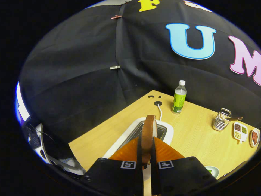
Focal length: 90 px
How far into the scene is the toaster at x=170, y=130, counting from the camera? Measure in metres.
0.200 metres.
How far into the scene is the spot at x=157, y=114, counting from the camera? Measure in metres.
0.490 metres.
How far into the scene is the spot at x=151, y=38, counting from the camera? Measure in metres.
0.550 metres.
